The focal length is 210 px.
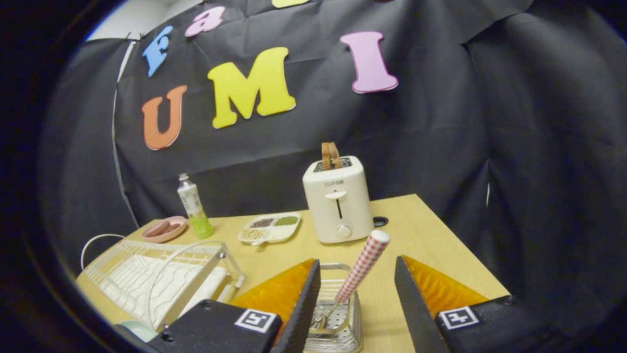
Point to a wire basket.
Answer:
(338,330)

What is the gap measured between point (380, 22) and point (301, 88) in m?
0.465

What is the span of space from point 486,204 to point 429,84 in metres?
0.626

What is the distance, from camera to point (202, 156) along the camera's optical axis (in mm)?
784

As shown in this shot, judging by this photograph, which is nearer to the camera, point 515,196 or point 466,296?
point 466,296

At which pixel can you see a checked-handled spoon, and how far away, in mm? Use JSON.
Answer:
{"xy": [361, 267], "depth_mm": 130}

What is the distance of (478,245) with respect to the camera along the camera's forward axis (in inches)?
27.71

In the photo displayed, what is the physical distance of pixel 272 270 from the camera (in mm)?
363

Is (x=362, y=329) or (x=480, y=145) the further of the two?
(x=480, y=145)

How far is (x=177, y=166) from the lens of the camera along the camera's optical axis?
80.1 centimetres

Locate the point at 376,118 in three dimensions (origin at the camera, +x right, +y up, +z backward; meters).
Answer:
(0.214, 0.235, -0.700)

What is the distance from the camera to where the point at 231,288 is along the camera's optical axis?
305 millimetres

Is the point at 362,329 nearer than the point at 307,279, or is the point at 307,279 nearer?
the point at 307,279

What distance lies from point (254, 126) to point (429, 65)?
2.346 feet

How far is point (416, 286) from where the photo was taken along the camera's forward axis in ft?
0.292

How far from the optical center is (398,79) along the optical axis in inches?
25.90

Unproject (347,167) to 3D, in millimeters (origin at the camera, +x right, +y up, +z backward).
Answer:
(65, 20, -406)

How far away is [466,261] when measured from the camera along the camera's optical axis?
0.813 ft

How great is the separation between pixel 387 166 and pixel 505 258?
2.172ft
